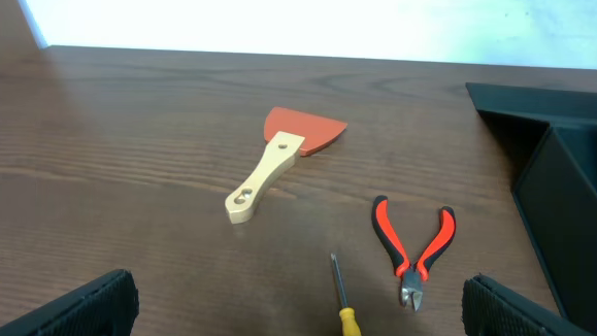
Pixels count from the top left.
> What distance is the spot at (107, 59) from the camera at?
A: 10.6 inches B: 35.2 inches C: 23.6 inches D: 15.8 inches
C: 23.6 inches
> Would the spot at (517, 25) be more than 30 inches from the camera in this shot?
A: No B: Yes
A: No
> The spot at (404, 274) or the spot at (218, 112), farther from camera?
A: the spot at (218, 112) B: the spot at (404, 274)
A: the spot at (218, 112)
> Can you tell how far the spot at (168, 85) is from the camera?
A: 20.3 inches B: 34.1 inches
A: 20.3 inches
